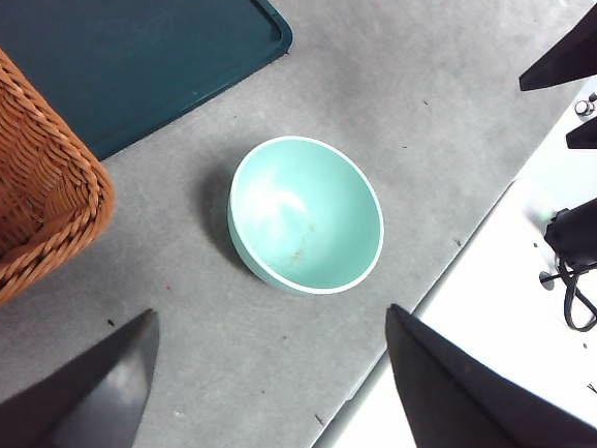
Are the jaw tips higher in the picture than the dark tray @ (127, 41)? No.
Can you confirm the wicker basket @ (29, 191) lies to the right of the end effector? No.
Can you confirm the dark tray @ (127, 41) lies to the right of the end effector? No.
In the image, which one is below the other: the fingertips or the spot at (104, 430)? The spot at (104, 430).
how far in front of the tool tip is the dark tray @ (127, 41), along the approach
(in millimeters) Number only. 309
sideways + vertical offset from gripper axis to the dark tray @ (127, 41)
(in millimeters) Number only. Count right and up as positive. [-123, 63]
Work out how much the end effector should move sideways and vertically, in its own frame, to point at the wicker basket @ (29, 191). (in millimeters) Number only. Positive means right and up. [-158, -26]
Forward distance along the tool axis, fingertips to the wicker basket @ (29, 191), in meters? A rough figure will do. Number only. 0.18
